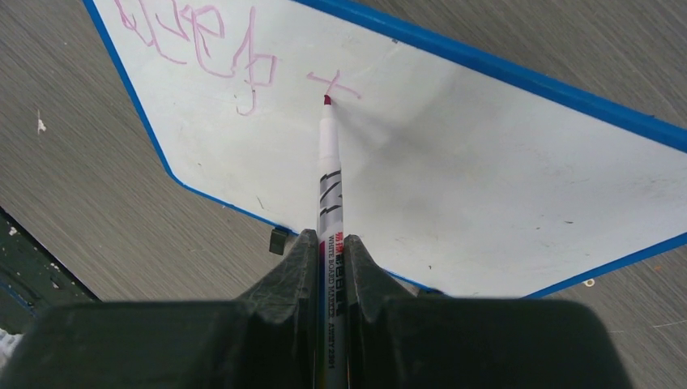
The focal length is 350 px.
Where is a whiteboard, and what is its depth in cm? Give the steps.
Location: (506, 192)
Endpoints: (99, 32), (655, 247)
Apparent span = sqrt((655 - 99)^2 + (247 - 32)^2) = 596 px
Real span ≈ 29.8 cm
Depth = focal length * real span / apparent span = 350 * 29.8 / 596 = 17.5 cm
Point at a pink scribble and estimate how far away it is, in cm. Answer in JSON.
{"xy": [332, 83], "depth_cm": 15.4}
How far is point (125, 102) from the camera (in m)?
0.327
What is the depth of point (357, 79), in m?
0.147
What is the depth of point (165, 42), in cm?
17.0
